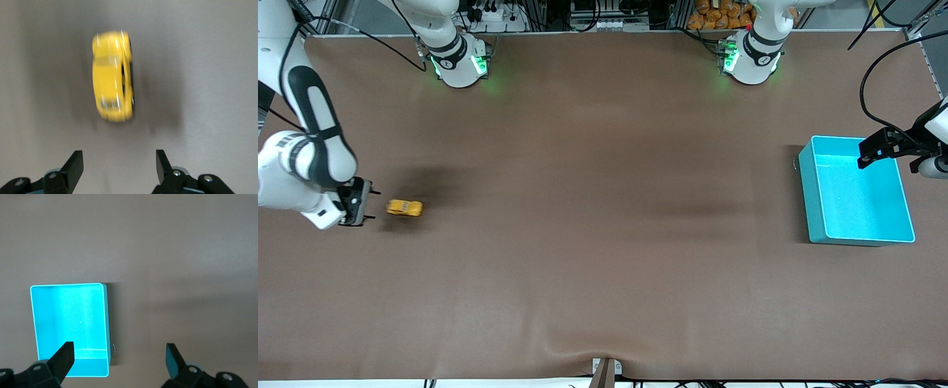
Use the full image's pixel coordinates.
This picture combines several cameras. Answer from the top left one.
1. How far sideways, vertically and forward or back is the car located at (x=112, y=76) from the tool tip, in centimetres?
Left by 0.7 cm, up by 8.2 cm, forward by 1.1 cm.
